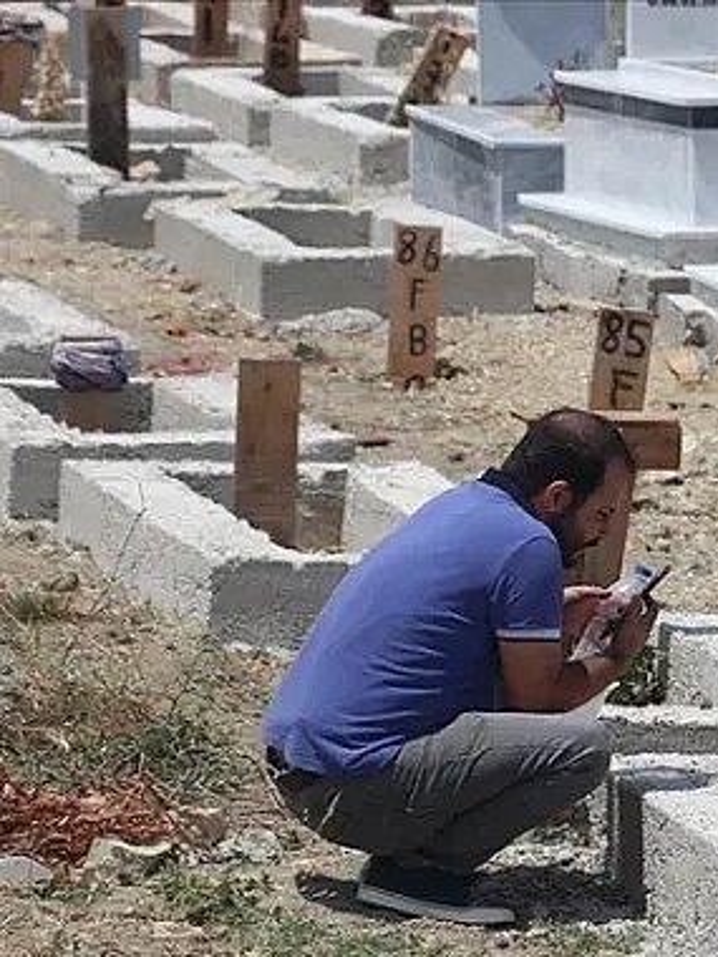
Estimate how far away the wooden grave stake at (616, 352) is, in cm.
1225.8
